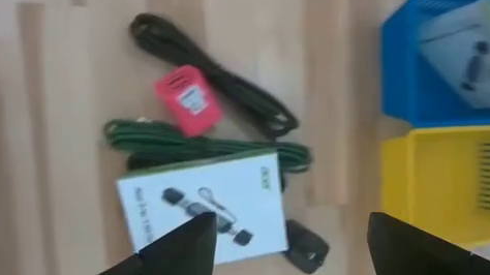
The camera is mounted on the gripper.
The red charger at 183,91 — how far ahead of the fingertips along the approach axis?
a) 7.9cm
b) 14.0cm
b) 14.0cm
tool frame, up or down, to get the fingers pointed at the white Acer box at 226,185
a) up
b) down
b) down
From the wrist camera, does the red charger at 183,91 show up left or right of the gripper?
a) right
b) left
b) left
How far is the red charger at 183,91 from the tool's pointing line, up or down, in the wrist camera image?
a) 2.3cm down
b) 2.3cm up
b) 2.3cm up
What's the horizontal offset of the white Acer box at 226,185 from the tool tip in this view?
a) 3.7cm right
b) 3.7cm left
b) 3.7cm left
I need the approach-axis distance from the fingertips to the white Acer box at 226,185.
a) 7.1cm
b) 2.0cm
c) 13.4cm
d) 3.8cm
c) 13.4cm
